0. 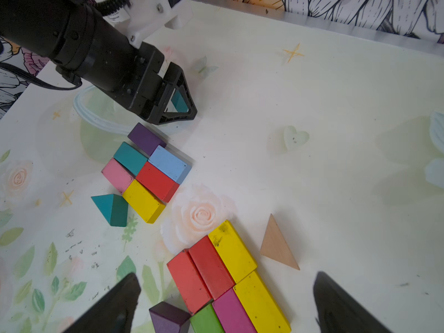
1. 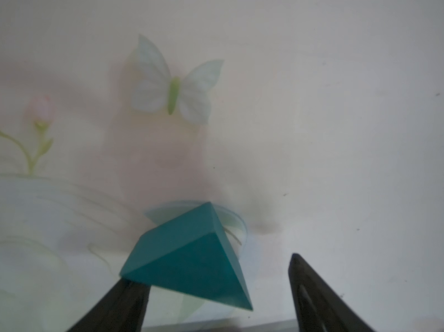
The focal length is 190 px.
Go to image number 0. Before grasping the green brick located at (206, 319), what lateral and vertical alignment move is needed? Move the gripper 22 mm left and 132 mm down.
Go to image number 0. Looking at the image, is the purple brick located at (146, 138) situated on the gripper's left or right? Left.
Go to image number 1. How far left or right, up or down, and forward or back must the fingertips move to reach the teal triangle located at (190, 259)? Travel 14 mm left, 19 mm up and 10 mm back.
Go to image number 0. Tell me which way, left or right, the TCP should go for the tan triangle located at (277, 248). I'm going with right.
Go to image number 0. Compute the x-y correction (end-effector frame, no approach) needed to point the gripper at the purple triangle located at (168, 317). Shift 62 mm left and 129 mm down.
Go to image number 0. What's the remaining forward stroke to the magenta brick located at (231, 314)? Approximately 51 mm.
